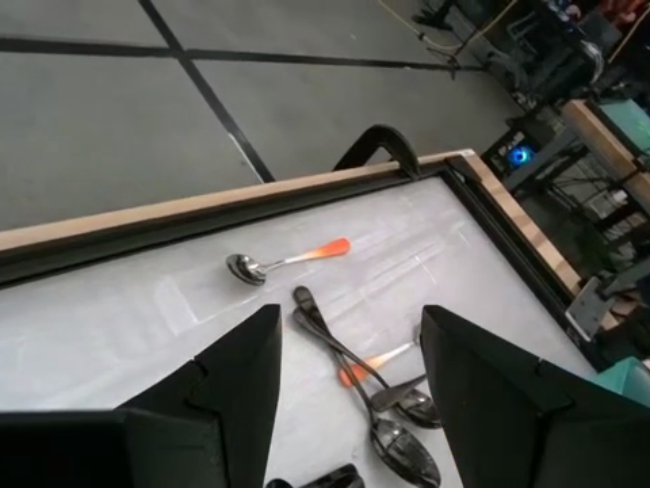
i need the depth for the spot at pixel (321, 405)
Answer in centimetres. 36.6 centimeters
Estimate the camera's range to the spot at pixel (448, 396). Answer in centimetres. 8.9 centimeters
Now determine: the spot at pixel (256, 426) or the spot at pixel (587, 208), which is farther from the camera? The spot at pixel (587, 208)
